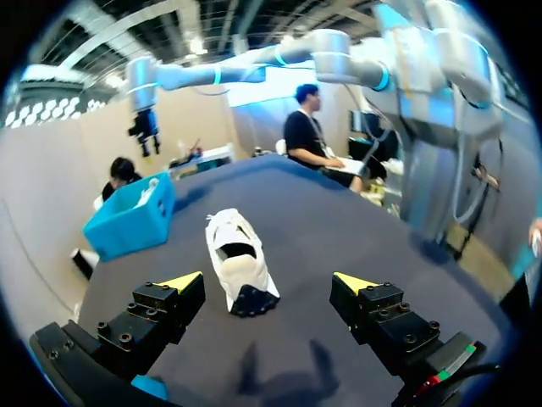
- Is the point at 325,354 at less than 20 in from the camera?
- yes
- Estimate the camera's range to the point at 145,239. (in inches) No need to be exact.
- Roughly 17 in.
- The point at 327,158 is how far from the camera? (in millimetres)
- The depth is 1432 mm.
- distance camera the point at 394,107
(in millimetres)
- Approximately 458 mm.
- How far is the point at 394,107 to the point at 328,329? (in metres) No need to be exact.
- About 0.71 m, straight-line.
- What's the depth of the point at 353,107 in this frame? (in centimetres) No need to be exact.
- That's 225 cm.
